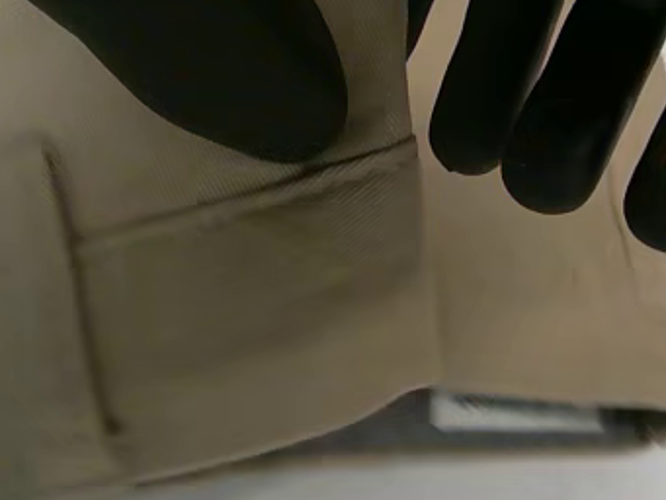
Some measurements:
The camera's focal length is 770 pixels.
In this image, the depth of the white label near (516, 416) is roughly 0.260 m.
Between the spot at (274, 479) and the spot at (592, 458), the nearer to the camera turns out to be the spot at (274, 479).
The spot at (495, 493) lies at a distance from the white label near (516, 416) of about 0.027 m.
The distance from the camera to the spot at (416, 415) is 0.246 m.
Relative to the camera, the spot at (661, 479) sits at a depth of 0.276 m.
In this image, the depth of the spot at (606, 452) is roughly 0.270 m.
